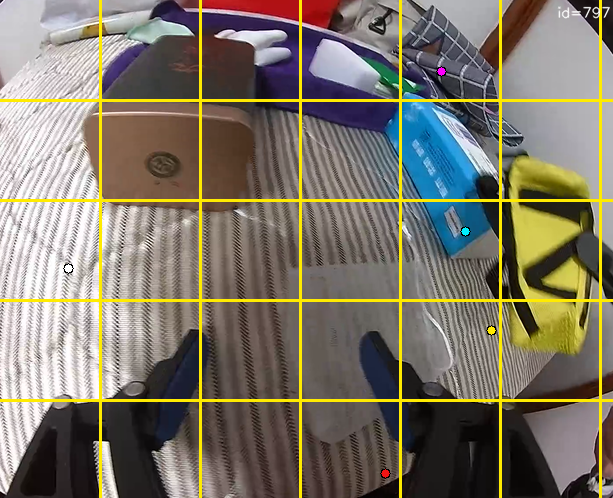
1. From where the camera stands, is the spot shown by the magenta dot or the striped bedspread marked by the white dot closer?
The striped bedspread marked by the white dot.
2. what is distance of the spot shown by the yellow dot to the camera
Approximately 19.7 cm.
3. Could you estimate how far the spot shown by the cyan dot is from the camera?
Approximately 18.3 cm.
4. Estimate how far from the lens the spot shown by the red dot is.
Approximately 11.1 cm.
